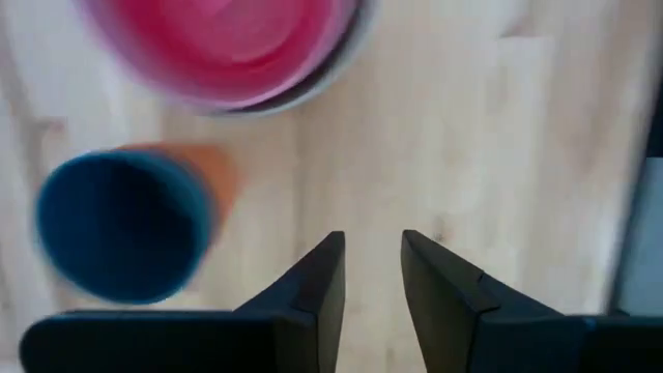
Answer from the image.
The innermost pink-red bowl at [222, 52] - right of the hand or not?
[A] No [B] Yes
[A]
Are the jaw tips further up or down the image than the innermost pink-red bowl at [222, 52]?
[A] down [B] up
[A]
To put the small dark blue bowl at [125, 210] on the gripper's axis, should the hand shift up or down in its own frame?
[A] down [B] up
[A]
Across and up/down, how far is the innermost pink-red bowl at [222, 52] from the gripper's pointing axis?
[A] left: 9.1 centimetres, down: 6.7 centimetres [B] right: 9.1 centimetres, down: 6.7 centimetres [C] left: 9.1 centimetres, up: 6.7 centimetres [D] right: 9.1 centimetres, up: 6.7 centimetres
[C]
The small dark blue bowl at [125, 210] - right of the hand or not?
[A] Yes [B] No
[B]
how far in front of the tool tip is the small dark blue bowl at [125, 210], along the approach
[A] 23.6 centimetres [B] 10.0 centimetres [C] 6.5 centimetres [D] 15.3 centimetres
[B]
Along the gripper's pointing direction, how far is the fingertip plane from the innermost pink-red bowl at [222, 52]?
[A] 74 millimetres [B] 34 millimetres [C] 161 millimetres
[C]
